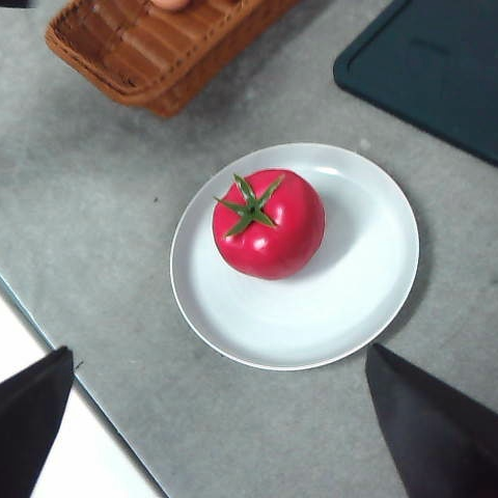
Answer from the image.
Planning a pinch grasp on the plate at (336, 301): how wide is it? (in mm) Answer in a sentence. Width-wise, the plate at (336, 301) comes in at 185 millimetres.
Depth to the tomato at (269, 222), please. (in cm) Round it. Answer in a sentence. The tomato at (269, 222) appears at a camera distance of 31 centimetres.
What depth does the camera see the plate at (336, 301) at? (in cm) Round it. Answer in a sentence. Along the camera's viewing axis, the plate at (336, 301) is 34 centimetres out.
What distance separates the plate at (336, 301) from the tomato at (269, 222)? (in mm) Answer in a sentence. The plate at (336, 301) and the tomato at (269, 222) are 81 millimetres apart.
